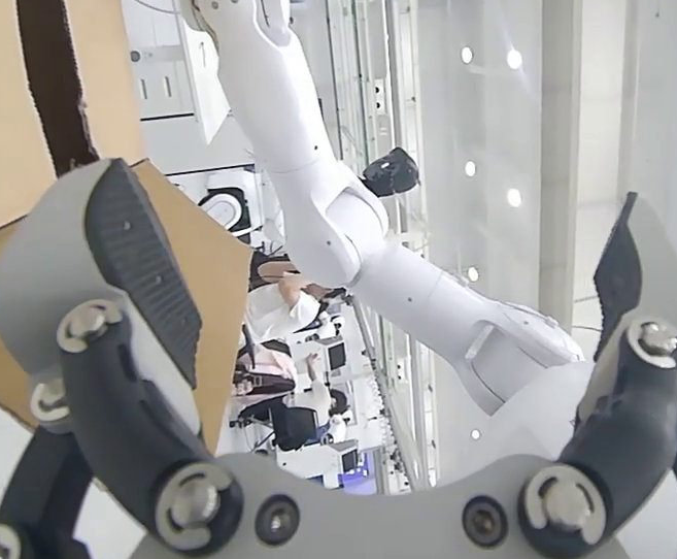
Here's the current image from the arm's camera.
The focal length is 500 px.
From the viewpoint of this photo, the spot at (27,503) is 83 millimetres away.
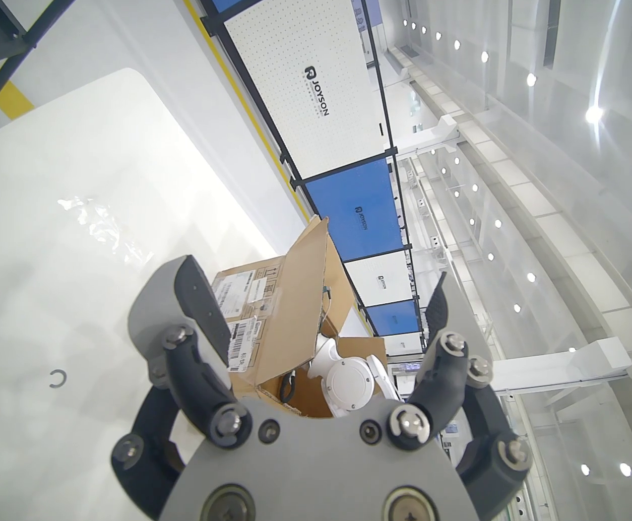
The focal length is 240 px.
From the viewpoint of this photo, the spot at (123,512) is 255 millimetres away.
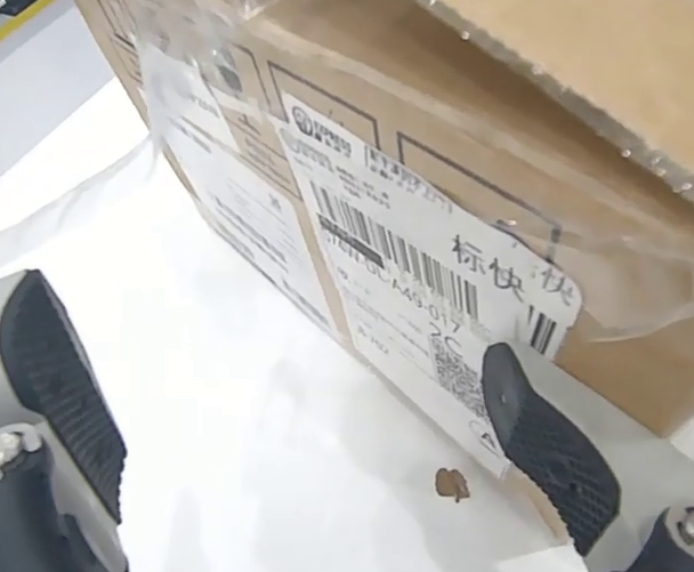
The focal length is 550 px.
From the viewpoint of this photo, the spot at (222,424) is 237 millimetres away.
